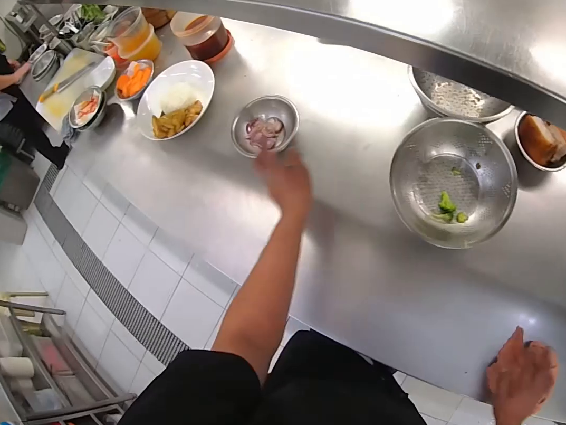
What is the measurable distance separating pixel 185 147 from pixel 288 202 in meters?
0.42

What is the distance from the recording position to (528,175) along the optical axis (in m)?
0.56

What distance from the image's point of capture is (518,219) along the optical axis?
21.13 inches

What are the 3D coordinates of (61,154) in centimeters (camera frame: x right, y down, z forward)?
(-187.6, -39.4, 219.9)

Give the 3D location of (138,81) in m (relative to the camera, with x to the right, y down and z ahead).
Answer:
(-0.474, -0.390, 0.892)

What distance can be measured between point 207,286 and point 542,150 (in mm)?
1511

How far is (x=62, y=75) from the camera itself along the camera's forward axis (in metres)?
1.10

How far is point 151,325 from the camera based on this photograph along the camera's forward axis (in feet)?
5.47

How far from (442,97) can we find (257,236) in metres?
0.51

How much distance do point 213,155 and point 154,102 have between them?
26.3 centimetres

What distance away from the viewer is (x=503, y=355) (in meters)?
0.47

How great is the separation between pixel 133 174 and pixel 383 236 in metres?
0.74

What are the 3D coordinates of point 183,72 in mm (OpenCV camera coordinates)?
(-285, -369, 799)

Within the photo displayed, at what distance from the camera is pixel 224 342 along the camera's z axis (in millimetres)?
401

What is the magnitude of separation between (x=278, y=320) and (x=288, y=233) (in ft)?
0.46

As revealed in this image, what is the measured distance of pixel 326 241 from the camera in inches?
26.92

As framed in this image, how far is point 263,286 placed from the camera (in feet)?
1.48

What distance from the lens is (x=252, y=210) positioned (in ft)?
2.34
